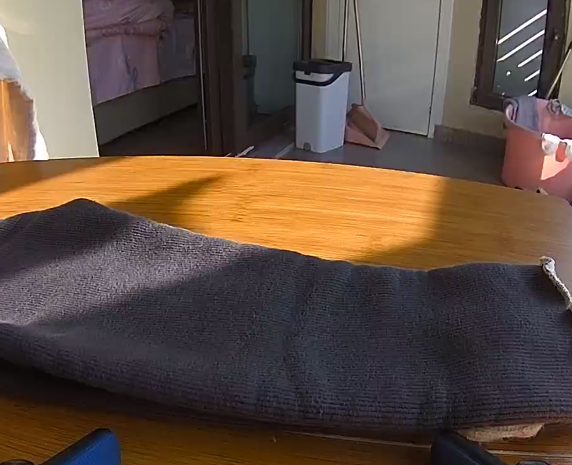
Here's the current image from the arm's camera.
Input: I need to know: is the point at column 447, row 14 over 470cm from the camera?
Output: Nope
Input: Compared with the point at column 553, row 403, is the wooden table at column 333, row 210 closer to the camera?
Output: Nope
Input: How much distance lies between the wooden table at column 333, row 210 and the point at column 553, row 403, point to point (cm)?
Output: 19.6cm
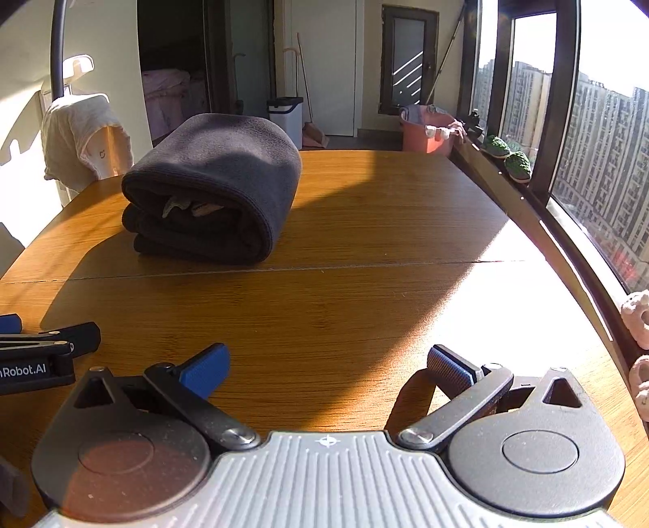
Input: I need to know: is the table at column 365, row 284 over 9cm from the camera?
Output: Yep
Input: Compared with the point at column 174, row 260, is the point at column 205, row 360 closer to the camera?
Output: Yep
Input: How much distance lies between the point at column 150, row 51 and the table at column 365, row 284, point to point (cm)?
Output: 206.9cm
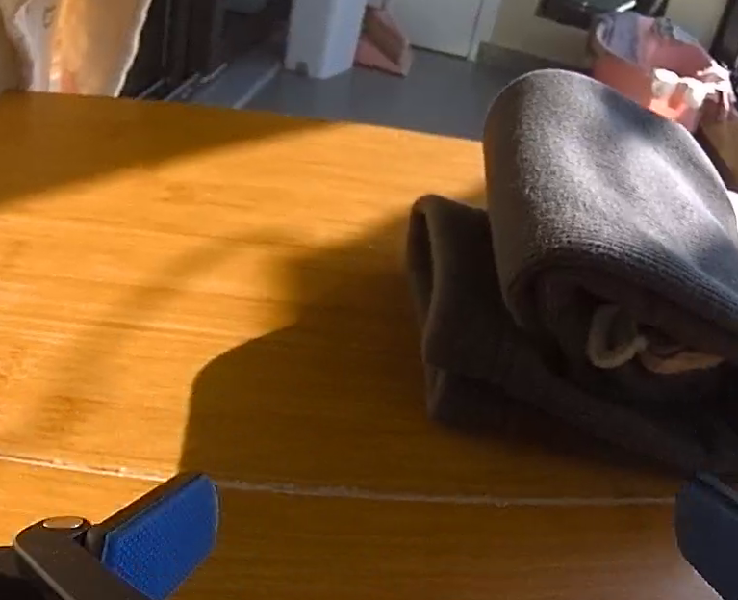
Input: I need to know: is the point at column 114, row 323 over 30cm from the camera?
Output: Nope
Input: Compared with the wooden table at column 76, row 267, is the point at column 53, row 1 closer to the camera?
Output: Nope
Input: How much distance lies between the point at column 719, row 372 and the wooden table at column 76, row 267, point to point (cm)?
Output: 23.2cm
